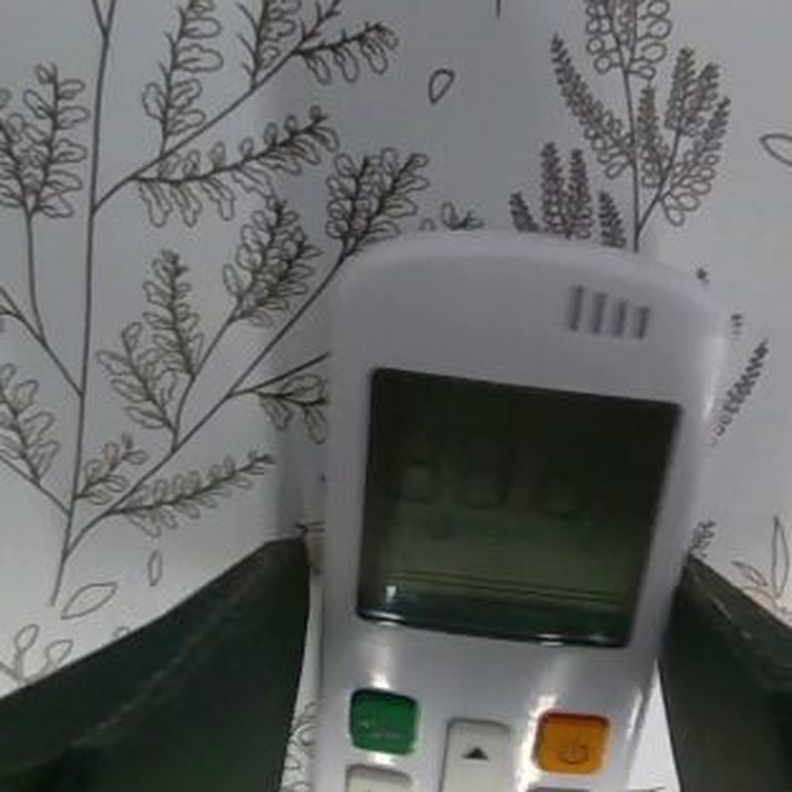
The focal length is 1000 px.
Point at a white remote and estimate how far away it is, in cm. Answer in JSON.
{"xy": [526, 387], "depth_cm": 11.8}
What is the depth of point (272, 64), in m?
0.119
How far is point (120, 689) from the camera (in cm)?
9.0
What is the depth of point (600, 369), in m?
0.118
